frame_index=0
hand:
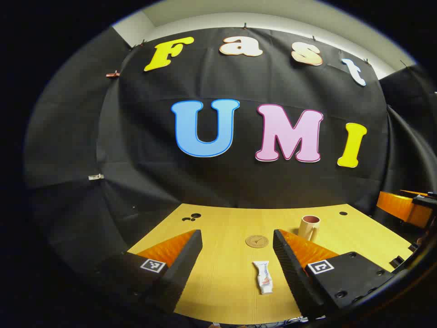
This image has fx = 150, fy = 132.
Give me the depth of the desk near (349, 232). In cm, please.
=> Close to 37 centimeters.
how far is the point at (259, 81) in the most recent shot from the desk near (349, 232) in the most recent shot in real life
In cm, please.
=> Close to 91 centimeters.
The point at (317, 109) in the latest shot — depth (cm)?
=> The depth is 56 centimeters.
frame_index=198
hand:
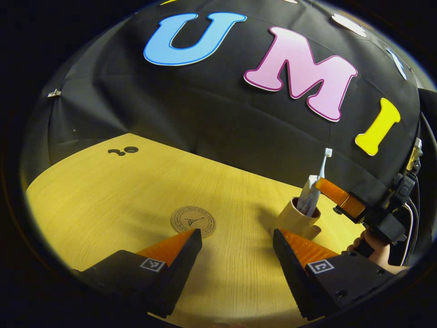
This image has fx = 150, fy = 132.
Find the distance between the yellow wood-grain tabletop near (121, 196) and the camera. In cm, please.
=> Roughly 25 centimeters from the viewpoint.
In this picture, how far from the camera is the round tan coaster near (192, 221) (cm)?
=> That's 26 centimeters.
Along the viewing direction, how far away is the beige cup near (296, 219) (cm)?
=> That's 22 centimeters.
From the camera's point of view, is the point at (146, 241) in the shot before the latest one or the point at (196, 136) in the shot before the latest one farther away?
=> Looks like the point at (196, 136) in the shot before the latest one.
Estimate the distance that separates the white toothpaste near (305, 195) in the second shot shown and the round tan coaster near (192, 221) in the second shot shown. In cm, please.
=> I'd say 22 centimeters.
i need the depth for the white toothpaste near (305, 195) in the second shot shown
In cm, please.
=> Looks like 24 centimeters.
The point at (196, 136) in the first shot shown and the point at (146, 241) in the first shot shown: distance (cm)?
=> ~55 centimeters
